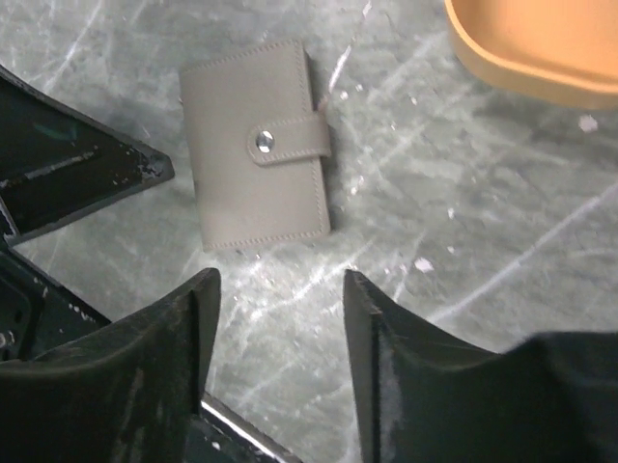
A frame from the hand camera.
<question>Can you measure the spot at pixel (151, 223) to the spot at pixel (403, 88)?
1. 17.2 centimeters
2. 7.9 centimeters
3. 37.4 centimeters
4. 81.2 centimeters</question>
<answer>1</answer>
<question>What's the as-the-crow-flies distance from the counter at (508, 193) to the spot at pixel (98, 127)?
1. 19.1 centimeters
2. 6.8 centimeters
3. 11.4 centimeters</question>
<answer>1</answer>
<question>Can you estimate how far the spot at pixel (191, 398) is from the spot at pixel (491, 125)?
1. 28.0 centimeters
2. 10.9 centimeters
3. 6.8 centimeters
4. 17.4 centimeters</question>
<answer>4</answer>
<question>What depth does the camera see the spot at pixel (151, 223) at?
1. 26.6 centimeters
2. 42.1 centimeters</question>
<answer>1</answer>
